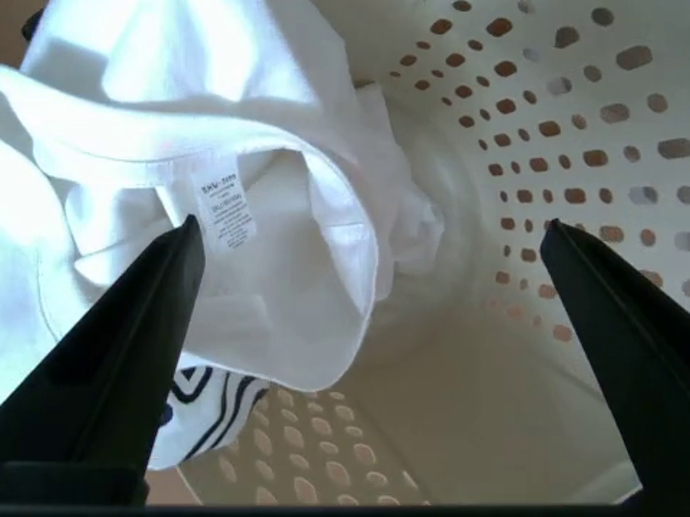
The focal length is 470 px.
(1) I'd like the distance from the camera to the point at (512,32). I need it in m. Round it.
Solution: I'd estimate 0.35 meters.
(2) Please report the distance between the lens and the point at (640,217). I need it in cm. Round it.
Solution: I'd say 36 centimeters.
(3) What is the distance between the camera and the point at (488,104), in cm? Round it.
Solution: Estimated at 44 centimeters.
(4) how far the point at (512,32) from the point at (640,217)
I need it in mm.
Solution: roughly 173 millimeters
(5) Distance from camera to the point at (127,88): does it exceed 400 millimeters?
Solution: no
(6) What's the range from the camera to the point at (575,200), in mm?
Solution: Its depth is about 413 millimeters.
